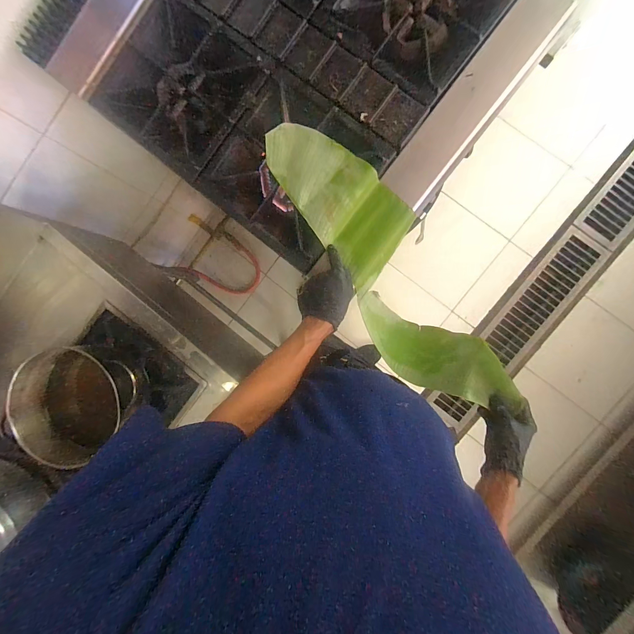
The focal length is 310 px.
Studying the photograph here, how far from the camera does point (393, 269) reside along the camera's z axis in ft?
4.686

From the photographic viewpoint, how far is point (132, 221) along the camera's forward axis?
116.3 centimetres

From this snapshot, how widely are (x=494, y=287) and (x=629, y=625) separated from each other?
118.5 centimetres

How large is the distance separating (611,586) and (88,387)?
1720 millimetres

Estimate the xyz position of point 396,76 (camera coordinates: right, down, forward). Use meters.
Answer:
(0.153, -0.463, 0.601)

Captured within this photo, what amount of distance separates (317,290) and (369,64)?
458 millimetres

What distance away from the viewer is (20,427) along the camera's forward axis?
66.9 centimetres

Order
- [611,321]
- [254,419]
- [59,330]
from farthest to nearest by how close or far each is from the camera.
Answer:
1. [611,321]
2. [59,330]
3. [254,419]

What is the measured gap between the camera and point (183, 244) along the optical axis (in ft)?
4.828

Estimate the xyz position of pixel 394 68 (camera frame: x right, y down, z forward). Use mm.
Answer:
(150, -481, 602)

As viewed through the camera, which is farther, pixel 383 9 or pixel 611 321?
pixel 611 321

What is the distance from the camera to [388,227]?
629mm

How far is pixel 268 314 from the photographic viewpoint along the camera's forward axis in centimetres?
144.3

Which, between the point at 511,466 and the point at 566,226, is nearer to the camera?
the point at 511,466

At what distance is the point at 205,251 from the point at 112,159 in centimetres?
56.3

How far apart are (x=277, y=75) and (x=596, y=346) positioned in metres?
1.593

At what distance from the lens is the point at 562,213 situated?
4.537 ft

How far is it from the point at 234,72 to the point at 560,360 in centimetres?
162.1

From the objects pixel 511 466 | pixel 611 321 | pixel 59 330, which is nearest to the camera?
pixel 511 466

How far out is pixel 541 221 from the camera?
1432 millimetres

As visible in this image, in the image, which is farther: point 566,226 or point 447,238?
point 447,238

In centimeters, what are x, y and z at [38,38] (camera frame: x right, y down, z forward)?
(-53.5, -53.4, 59.8)

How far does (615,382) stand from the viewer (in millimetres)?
1300
